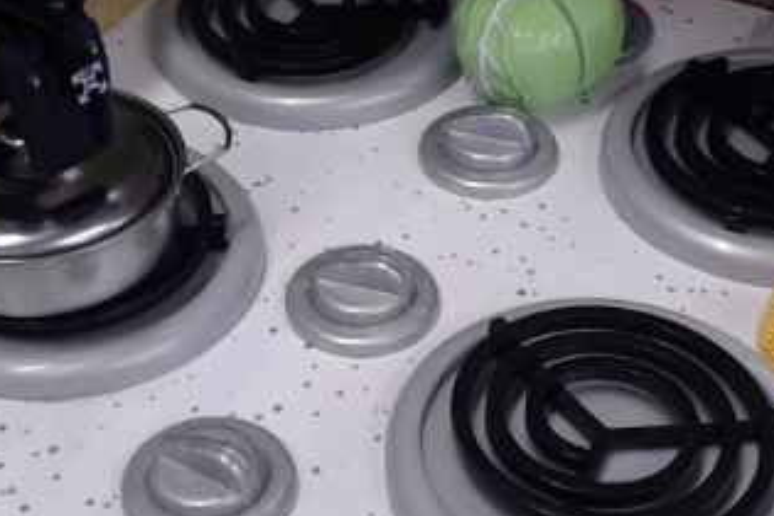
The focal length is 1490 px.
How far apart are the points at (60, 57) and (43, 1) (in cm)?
1.8
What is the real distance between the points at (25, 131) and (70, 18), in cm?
5.0
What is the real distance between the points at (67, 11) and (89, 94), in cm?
2.7
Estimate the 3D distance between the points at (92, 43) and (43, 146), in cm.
3.5
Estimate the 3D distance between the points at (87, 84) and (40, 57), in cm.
1.5
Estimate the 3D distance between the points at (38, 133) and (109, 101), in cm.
2.4
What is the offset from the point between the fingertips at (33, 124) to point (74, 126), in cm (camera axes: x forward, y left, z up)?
-2.4, -1.9, -0.5
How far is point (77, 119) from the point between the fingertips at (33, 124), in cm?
3.2
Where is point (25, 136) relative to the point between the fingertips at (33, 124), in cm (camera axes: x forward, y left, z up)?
-3.3, -0.7, -0.9
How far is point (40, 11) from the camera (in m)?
0.407
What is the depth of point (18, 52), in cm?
42.0
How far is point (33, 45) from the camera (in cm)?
42.1
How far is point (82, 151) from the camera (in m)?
0.461
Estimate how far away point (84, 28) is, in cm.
42.7
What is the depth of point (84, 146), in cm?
46.1
